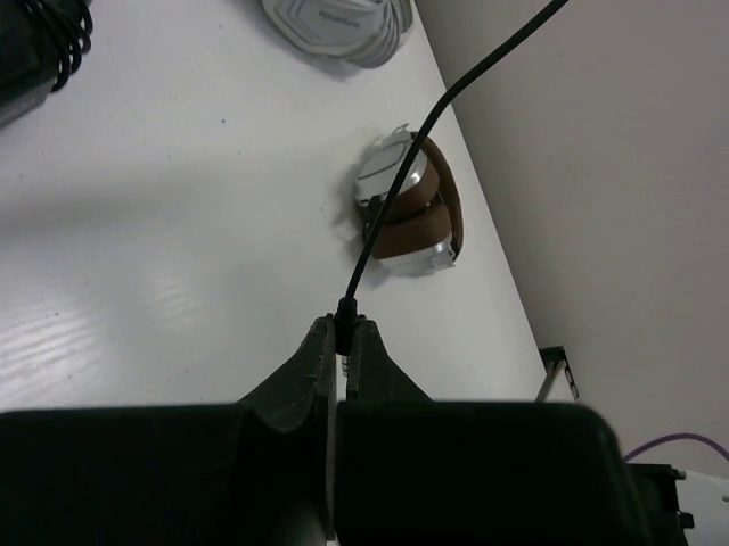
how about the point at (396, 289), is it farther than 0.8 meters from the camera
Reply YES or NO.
NO
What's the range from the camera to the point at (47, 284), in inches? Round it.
~8 inches
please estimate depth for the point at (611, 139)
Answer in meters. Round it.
~0.70 meters
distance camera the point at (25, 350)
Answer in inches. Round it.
~8 inches
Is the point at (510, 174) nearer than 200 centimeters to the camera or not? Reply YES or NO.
YES
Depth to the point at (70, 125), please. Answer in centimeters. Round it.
~23 centimeters
